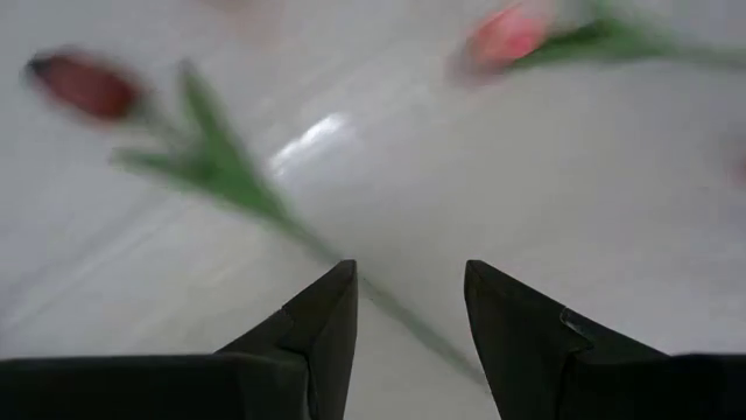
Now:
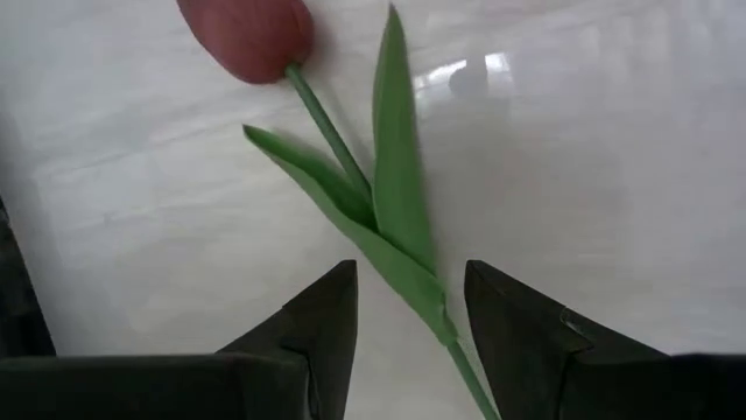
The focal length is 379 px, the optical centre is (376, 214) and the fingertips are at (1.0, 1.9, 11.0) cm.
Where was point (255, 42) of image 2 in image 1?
[98, 96]
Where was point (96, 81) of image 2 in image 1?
out of view
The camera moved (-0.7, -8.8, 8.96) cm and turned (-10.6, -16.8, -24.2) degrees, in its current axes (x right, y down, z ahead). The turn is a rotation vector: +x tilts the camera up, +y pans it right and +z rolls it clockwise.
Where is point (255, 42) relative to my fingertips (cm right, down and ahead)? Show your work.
Match in image 1: (98, 96)
Lens distortion: small
Corrected for the turn = (98, 96) rotated by (10.6, 16.8, 24.2) degrees = (302, -43)
Parallax in y = -43 - 42 = -85 px
Pixels from centre = -43 - 214 = -257 px
Depth = (focal length × move down - pixels from centre × move ahead) / parallax = (379 × (-8.8) - (-257) × 8.96) / (-85) = (-3335.2 - (-2302.72)) / (-85) = -1032.48 / (-85) = 12.1 cm
Right of the camera = (x - centre x) × depth / focal length = (255 - 376) × 12.1 / 379 = -3.9 cm
Down from the camera = (y - centre y) × depth / focal length = (42 - 214) × 12.1 / 379 = -5.5 cm
From the fingertips = (right, down, depth) - fingertips = (-3.9, -5.5, 12.1) - (1.0, 1.9, 11.0) = (-4.9, -7.4, 1.1) cm
Between the fingers? no
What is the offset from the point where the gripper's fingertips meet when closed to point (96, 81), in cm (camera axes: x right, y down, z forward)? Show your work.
Match in image 1: out of view, so can't triangulate
Estimated depth ≈ 16.0 cm
Right of the camera ≈ -12.0 cm
Down from the camera ≈ -5.7 cm
From the fingertips = (right, down, depth) - fingertips = (-12.0, -5.7, 16.0) - (1.0, 1.9, 11.0) = (-13.0, -7.6, 5.0) cm
Between the fingers? no
